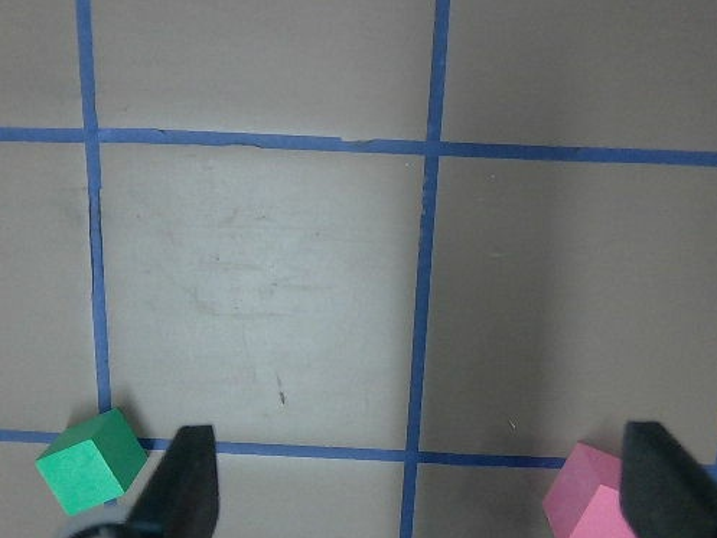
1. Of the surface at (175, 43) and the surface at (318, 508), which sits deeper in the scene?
That would be the surface at (318, 508).
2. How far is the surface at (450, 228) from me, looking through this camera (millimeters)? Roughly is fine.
Approximately 480 mm.
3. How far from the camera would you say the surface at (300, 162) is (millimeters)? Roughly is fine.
Roughly 473 mm.
